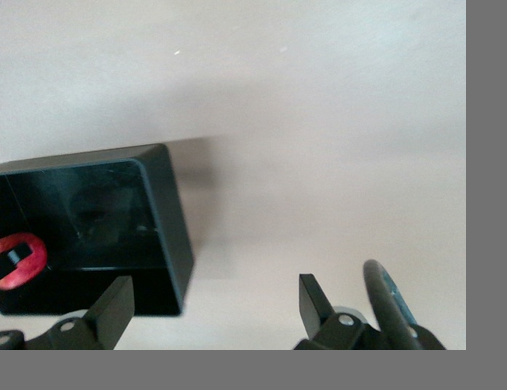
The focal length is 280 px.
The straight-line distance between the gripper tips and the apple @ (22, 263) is 41.1 cm.
